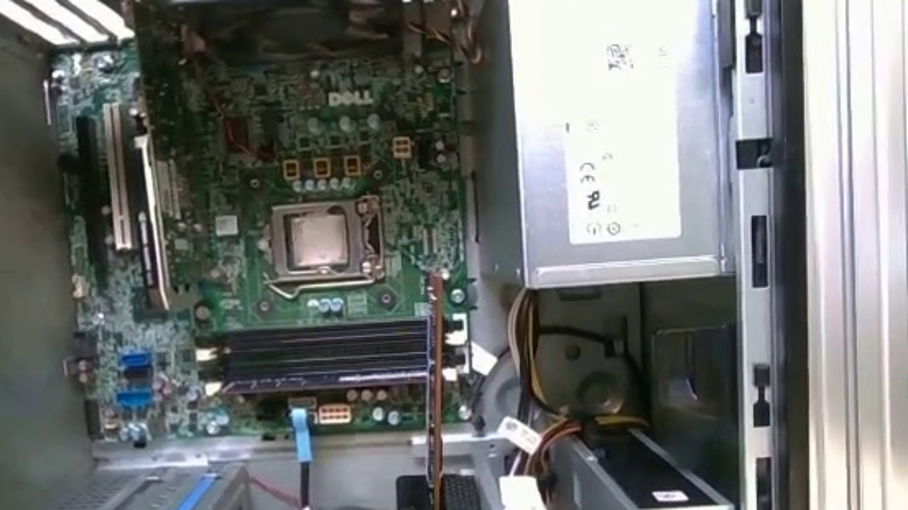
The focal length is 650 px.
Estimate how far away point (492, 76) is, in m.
0.297
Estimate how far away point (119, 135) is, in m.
0.382
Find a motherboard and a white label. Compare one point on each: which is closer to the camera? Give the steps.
Motherboard: pixel (267, 211), depth ~ 39.7 cm
White label: pixel (620, 129), depth ~ 24.7 cm
Comparison: 24.7 < 39.7
Closer to the camera: white label
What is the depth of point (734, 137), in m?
0.240
